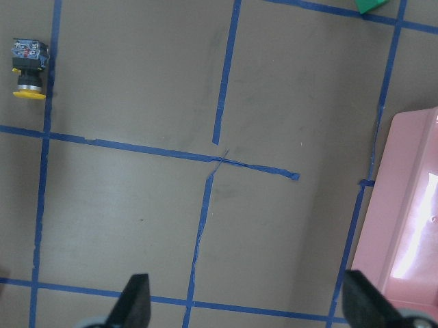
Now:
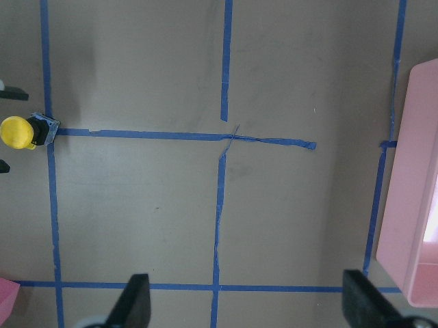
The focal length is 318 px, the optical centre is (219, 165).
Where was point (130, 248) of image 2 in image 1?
[110, 256]
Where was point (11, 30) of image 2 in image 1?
[22, 35]
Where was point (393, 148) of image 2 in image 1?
[371, 187]
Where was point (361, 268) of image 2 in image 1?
[330, 298]
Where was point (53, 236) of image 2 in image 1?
[36, 237]
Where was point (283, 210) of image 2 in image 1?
[262, 235]
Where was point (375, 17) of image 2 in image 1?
[365, 65]
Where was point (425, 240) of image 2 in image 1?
[393, 277]
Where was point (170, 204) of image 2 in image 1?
[154, 218]
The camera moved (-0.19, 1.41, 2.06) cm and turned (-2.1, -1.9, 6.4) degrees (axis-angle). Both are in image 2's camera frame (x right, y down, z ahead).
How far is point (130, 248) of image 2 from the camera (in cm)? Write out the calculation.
Match in image 1: (110, 256)
Lens distortion: small
With the camera's turn undone = (110, 256) rotated by (2.1, 1.9, -6.4) degrees = (133, 253)
Disparity in y = 253 - 248 = 5 px, too small to triangulate
Estimated depth ≈ 47.9 cm
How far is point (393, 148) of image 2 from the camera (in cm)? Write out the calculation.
Match in image 1: (371, 187)
Lens distortion: small
With the camera's turn undone = (371, 187) rotated by (2.1, 1.9, -6.4) degrees = (385, 158)
Disparity in y = 158 - 148 = 10 px
Pixels from centre = 158 - 165 = -7 px
Depth = (focal length * move down - pixels from centre * move ahead) / disparity = (318 * 1.41 - (-7) * 2.06) / 10 = (448.38 - (-14.42)) / 10 = 462.8 / 10 = 46.3 cm
